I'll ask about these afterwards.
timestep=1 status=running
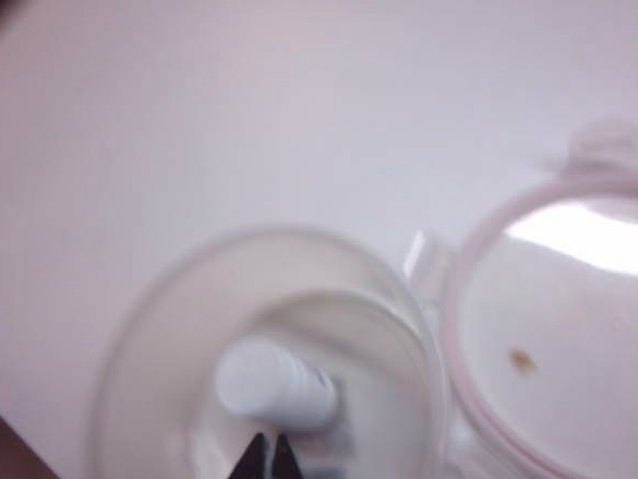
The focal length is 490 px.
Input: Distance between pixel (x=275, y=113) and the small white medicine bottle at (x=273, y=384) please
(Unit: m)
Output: 0.229 m
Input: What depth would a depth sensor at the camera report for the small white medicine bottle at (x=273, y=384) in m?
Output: 0.199 m
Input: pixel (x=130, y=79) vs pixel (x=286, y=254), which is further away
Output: Pixel (x=130, y=79)
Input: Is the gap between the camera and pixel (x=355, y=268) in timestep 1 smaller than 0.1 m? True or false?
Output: False
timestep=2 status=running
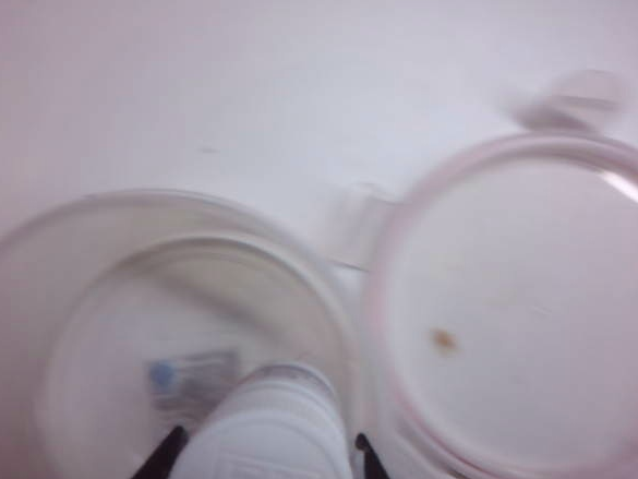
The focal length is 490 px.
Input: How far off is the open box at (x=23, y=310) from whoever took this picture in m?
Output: 0.225 m
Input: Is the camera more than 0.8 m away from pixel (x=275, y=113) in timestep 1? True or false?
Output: False
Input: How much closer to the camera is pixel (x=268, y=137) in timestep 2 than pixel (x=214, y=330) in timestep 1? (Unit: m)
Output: 0.074 m
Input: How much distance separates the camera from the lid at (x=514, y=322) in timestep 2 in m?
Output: 0.219 m
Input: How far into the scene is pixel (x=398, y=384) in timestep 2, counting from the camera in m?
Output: 0.217 m
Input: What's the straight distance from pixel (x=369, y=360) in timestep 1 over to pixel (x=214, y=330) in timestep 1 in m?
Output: 0.100 m
